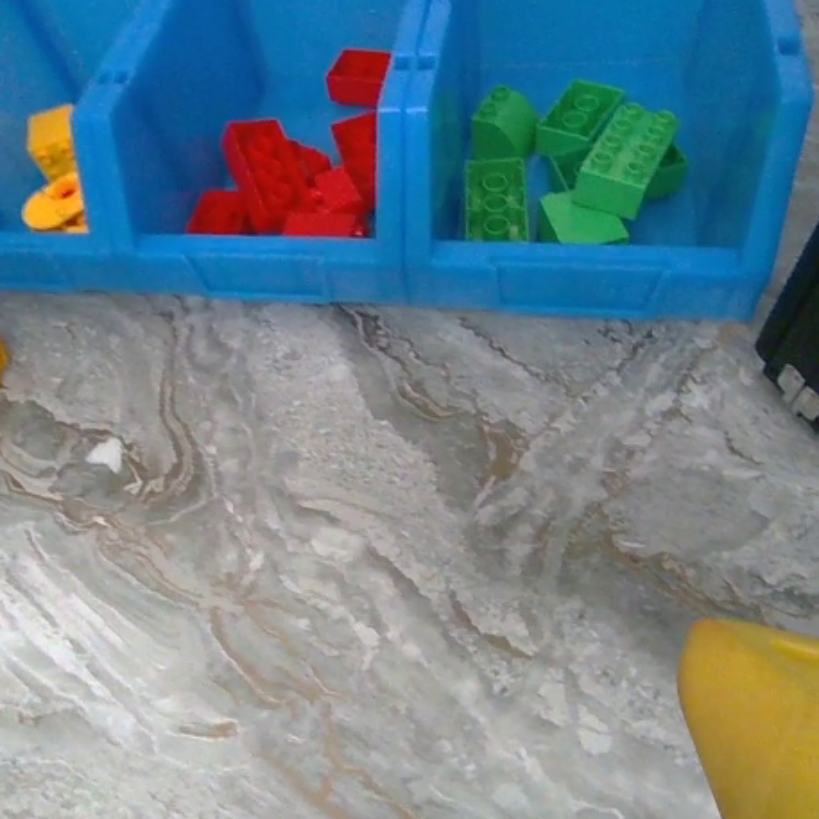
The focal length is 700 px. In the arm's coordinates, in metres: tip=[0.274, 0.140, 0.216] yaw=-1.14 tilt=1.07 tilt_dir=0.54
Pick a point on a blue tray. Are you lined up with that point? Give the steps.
Blue tray: pixel (293, 267)
Spot straight below the gripper: (442, 800)
Offset right in the image: about -0.046 m
Offset up in the image: about 0.225 m
Image right, in the arm's axes = (cos(yaw), sin(yaw)) = (cos(-1.14), sin(-1.14)) = (0.418, -0.909)
Image up, in the arm's axes = (-sin(yaw), cos(yaw)) = (0.909, 0.418)
Move = offset right * image right + offset up * image up = -0.046 * (0.418, -0.909) + 0.225 * (0.909, 0.418) = (0.185, 0.136) m
Target = tip + move = (0.274, 0.140) + (0.185, 0.136) = (0.459, 0.276) m
Length of the move = sqrt(0.185^2 + 0.136^2) = 0.230 m
Lined up (within 0.02 m)? 0.230 >= 0.02, so no
